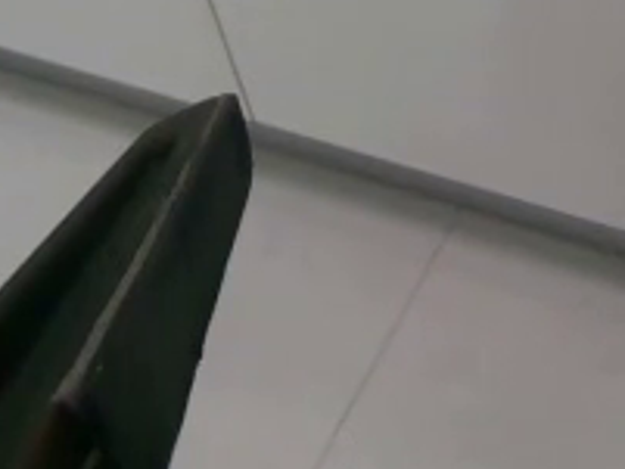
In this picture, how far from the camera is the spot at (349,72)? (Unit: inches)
28.5 in
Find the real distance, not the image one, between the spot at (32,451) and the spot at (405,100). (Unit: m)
0.649 m
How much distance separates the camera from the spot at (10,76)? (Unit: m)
1.053 m
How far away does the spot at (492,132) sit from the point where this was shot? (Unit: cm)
70.2 cm
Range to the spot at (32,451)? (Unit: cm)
8.5 cm
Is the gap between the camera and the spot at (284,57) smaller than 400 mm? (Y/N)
N
